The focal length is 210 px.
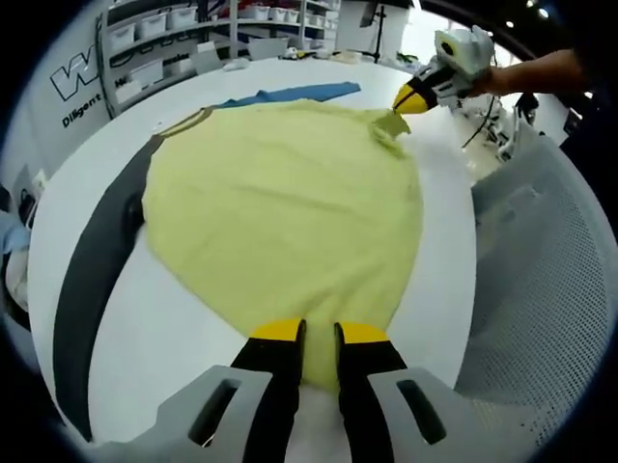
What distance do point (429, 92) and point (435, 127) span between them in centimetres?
19.8

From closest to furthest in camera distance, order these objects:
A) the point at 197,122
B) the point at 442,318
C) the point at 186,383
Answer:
1. the point at 186,383
2. the point at 442,318
3. the point at 197,122

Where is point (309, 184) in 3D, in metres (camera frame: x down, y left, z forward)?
(-0.046, 0.004, 0.199)

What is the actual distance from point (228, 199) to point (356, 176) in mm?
135

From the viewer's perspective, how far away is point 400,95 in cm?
23.1

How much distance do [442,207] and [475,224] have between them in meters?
0.054

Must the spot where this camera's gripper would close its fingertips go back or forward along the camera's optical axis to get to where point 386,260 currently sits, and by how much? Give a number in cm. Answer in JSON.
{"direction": "forward", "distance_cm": 2.9}

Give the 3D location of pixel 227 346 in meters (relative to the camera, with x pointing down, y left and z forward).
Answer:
(0.074, 0.055, 0.107)

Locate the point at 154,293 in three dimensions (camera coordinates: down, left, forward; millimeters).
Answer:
(49, 123, 119)

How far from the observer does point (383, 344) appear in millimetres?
81

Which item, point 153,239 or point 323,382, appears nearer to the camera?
point 323,382

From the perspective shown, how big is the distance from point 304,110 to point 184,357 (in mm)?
381

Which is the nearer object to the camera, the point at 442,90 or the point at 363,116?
the point at 442,90

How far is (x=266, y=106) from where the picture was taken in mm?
326

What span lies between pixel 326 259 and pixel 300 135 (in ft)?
0.628

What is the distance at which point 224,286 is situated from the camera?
131mm

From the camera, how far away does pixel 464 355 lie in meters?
0.107

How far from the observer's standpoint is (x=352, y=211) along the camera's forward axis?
182mm

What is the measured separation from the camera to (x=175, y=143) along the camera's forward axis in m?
0.243

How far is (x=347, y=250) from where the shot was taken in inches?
6.18

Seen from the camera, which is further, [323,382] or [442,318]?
[442,318]

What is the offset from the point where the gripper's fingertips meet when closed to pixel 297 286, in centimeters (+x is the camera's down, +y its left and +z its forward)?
(-1.2, 0.8, 1.2)

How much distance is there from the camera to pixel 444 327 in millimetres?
121

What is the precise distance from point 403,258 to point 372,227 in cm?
3.9

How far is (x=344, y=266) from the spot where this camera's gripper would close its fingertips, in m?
0.042

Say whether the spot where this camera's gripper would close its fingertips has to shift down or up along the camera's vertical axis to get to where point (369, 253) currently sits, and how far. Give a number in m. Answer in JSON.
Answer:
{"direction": "up", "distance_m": 0.033}

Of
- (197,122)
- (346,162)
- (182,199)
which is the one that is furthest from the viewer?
(197,122)
